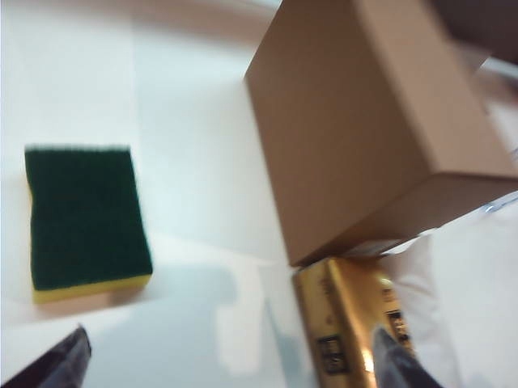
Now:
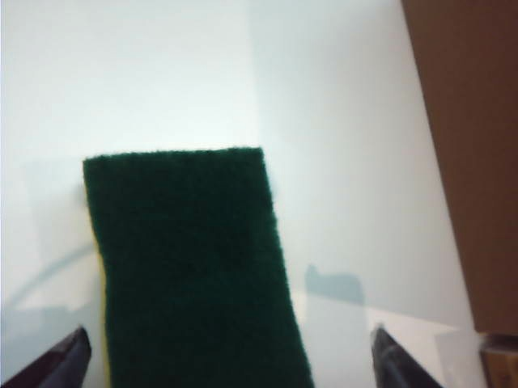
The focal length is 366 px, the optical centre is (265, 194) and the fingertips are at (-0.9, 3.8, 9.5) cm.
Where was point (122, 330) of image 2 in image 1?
[43, 226]
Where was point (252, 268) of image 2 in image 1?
[119, 206]
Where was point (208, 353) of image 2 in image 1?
[89, 241]
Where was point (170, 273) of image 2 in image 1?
[70, 203]
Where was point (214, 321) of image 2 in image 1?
[94, 227]
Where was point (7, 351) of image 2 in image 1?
out of view
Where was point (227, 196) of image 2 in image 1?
[107, 172]
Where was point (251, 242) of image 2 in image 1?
[119, 194]
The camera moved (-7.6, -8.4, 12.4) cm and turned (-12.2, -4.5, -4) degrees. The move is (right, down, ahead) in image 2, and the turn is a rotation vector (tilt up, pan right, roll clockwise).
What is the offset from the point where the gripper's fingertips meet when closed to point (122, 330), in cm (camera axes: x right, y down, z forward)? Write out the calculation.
Same point in image 1: (43, 226)
Lens distortion: small
With the camera's turn undone = (43, 226) rotated by (12.2, 4.5, 4) degrees = (80, 134)
Disparity in y = 134 - 330 = -196 px
Pixels from centre = 134 - 194 = -60 px
Depth = (focal length * move down - pixels from centre * move ahead) / disparity = (366 * (-8.4) - (-60) * 12.4) / (-196) = (-3074.4 - (-744)) / (-196) = -2330.4 / (-196) = 11.9 cm
Right of the camera = (x - centre x) * depth / focal length = (122 - 265) * 11.9 / 366 = -4.6 cm
Down from the camera = (y - centre y) * depth / focal length = (330 - 194) * 11.9 / 366 = 4.4 cm
From the fingertips = (right, down, depth) - fingertips = (-4.6, 4.4, 11.9) - (-0.9, 3.8, 9.5) = (-3.7, 0.6, 2.4) cm
Between the fingers? no
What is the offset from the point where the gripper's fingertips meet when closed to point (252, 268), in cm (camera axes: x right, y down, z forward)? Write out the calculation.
Same point in image 1: (119, 206)
Lens distortion: small
With the camera's turn undone = (119, 206) rotated by (12.2, 4.5, 4) degrees = (151, 119)
Disparity in y = 119 - 268 = -149 px
Pixels from centre = 119 - 194 = -75 px
Depth = (focal length * move down - pixels from centre * move ahead) / disparity = (366 * (-8.4) - (-75) * 12.4) / (-149) = (-3074.4 - (-930)) / (-149) = -2144.4 / (-149) = 14.4 cm
Right of the camera = (x - centre x) * depth / focal length = (252 - 265) * 14.4 / 366 = -0.5 cm
Down from the camera = (y - centre y) * depth / focal length = (268 - 194) * 14.4 / 366 = 2.9 cm
From the fingertips = (right, down, depth) - fingertips = (-0.5, 2.9, 14.4) - (-0.9, 3.8, 9.5) = (0.4, -0.9, 4.9) cm
Between the fingers? no
